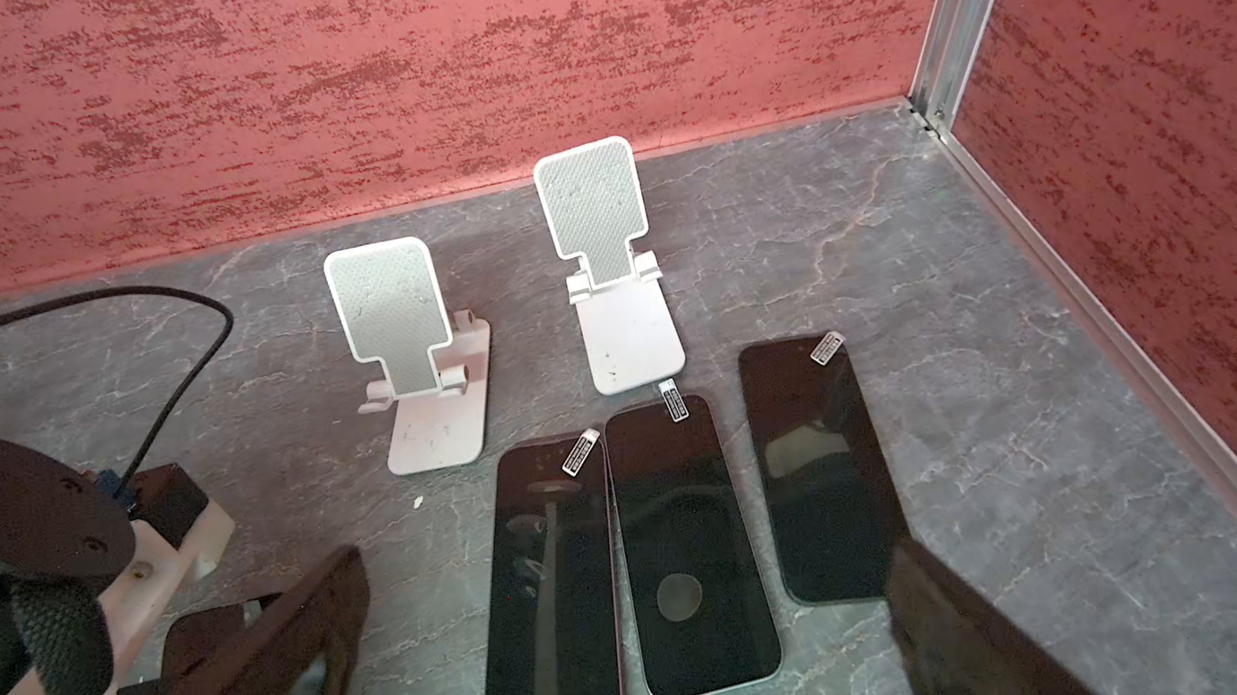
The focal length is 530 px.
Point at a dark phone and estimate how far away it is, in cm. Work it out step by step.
Pixel: (709, 639)
Edge pixels: (627, 562), (744, 531)
Size in pixels = √((744 − 627)² + (562 − 531)²) = 121 px
Real size ≈ 6.8 cm
Distance from the camera = focal length × real size / size in pixels = 530 × 6.8 / 121 = 29.8 cm
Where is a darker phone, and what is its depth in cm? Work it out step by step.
Pixel: (551, 623)
Edge pixels: (490, 598), (614, 592)
Size in pixels = √((614 − 490)² + (598 − 592)²) = 124 px
Real size ≈ 7.0 cm
Distance from the camera = focal length × real size / size in pixels = 530 × 7.0 / 124 = 29.9 cm
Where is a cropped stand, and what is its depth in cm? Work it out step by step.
Pixel: (431, 348)
Edge pixels: (392, 240), (447, 466)
Size in pixels = √((447 − 392)² + (466 − 240)²) = 233 px
Real size ≈ 14.5 cm
Distance from the camera = focal length × real size / size in pixels = 530 × 14.5 / 233 = 33.0 cm
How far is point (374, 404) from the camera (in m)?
0.393
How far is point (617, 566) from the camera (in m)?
0.305
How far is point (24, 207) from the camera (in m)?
0.515
